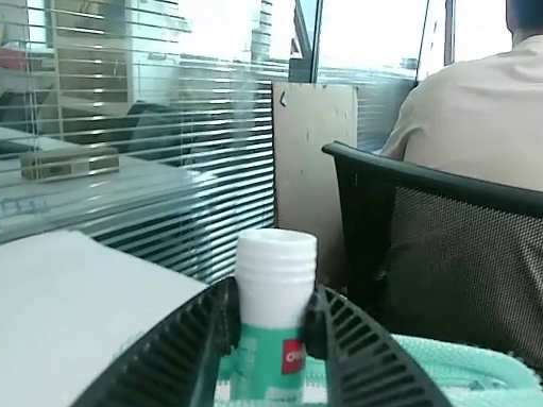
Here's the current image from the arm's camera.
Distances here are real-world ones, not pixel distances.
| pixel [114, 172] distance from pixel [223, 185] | 0.29 m |
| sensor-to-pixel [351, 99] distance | 1.38 m |
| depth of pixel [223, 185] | 1.17 m |
